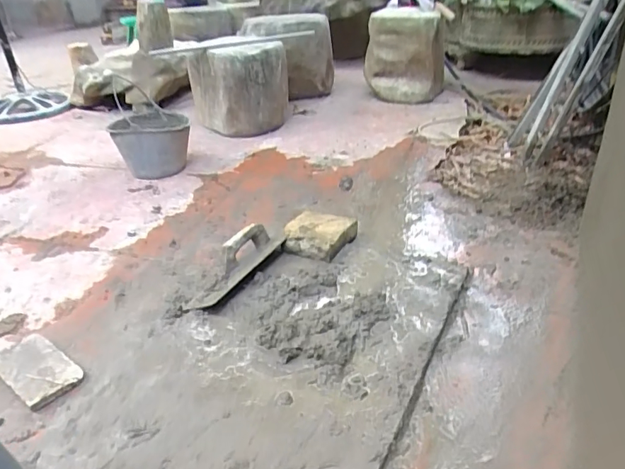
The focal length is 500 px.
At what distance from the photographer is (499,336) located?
982 mm

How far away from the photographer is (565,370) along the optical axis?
0.884 metres

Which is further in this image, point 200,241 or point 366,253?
point 200,241

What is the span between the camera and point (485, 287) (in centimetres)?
112.1

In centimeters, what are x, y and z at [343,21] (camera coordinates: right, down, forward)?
(16.5, -112.8, 266.9)

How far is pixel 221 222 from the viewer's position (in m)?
1.482

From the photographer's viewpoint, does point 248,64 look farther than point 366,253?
Yes

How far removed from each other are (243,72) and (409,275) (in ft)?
4.172

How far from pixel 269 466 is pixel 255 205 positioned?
3.079 ft

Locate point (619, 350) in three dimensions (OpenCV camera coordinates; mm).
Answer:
(539, 203, 877)

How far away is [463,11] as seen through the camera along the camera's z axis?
238.0 centimetres

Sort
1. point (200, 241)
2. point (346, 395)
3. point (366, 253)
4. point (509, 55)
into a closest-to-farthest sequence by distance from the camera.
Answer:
point (346, 395)
point (366, 253)
point (200, 241)
point (509, 55)

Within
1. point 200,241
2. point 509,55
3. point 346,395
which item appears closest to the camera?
point 346,395

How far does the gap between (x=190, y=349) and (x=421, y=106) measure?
5.419 ft

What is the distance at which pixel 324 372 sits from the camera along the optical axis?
2.962 ft

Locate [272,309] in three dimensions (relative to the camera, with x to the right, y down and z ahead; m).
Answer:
(-0.085, 0.157, 1.063)

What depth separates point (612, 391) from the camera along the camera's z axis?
2.685 ft

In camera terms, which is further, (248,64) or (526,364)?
(248,64)

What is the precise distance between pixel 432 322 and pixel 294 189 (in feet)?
2.575

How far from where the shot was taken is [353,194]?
5.147 ft

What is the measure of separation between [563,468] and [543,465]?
28 mm

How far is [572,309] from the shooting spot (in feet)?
3.372

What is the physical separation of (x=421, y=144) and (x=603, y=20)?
68.5 cm
